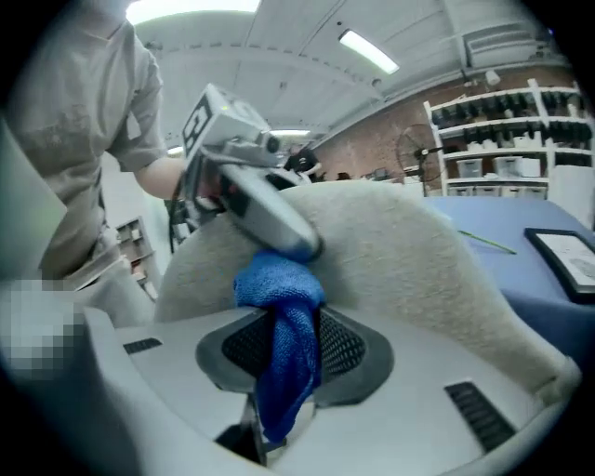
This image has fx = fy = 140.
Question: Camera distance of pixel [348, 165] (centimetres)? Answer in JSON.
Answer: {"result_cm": 404.5}

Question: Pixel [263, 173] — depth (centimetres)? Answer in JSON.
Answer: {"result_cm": 13.5}

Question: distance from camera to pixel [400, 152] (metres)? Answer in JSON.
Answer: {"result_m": 2.611}

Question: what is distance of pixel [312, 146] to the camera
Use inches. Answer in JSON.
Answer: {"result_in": 192.8}

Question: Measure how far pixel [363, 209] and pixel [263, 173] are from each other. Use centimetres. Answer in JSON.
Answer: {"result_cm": 10.2}

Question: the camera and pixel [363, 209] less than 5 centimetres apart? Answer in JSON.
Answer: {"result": false}

